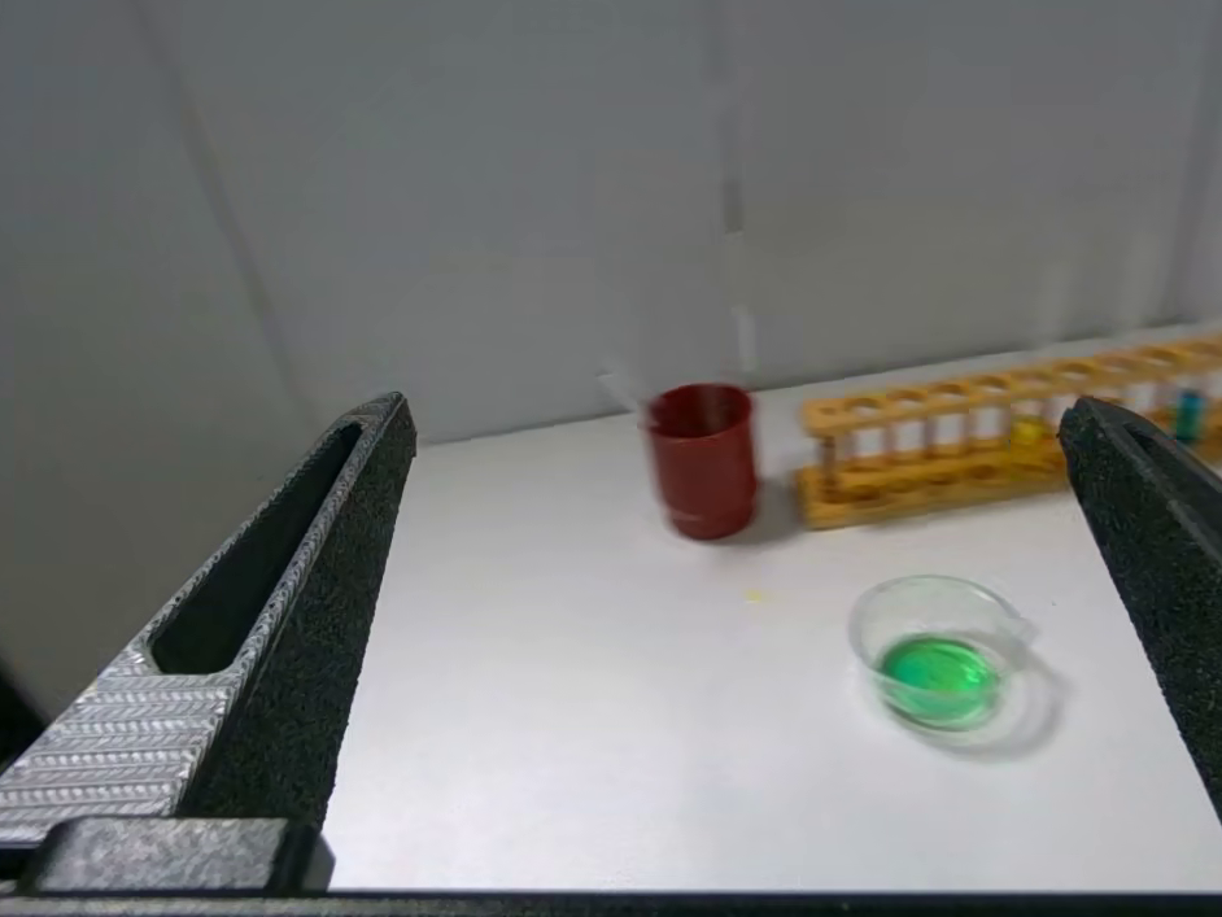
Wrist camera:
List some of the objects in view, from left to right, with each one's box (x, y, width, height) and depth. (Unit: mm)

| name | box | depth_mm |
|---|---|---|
| white stirring rod | [598, 358, 49, 60] | 773 |
| red cup | [645, 384, 113, 156] | 627 |
| clear glass bowl | [850, 575, 184, 157] | 469 |
| test tube | [1174, 385, 29, 60] | 582 |

